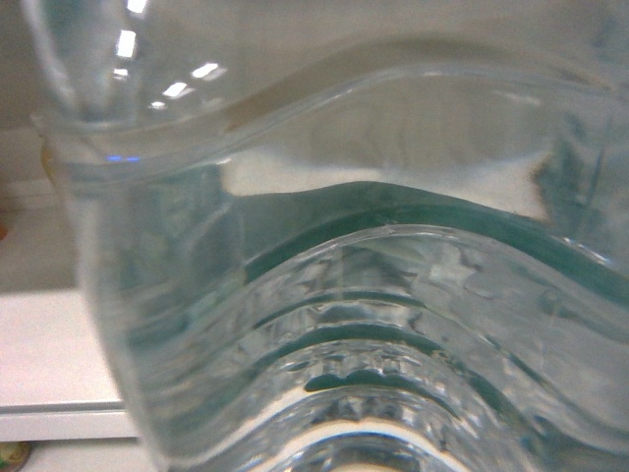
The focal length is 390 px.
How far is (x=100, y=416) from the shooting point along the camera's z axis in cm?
33.1

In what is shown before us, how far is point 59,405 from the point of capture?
0.341m
